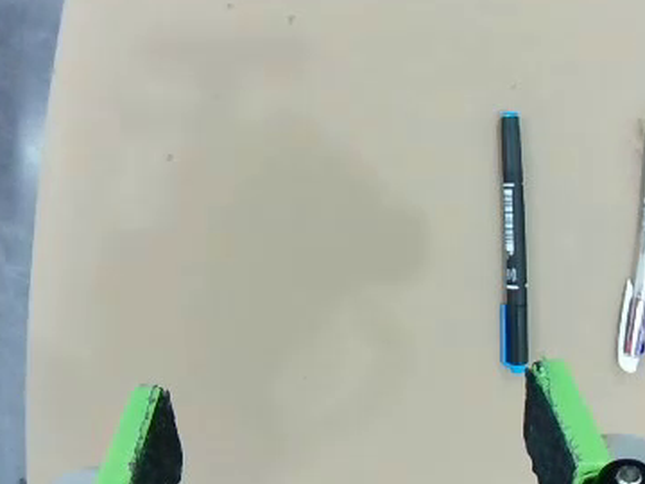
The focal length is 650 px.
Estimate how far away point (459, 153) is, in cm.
32.1
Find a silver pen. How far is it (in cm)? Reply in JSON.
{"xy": [636, 294], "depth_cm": 31.2}
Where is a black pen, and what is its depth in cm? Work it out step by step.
Location: (513, 321)
Edges: (513, 113), (515, 371)
Size in the image = √((515 - 513)² + (371 - 113)²) = 258 px
Actual size ≈ 13.2 cm
Depth = focal length · actual size / size in the image = 650 · 13.2 / 258 = 33.3 cm
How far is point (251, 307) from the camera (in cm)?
33.8
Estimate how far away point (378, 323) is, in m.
0.333
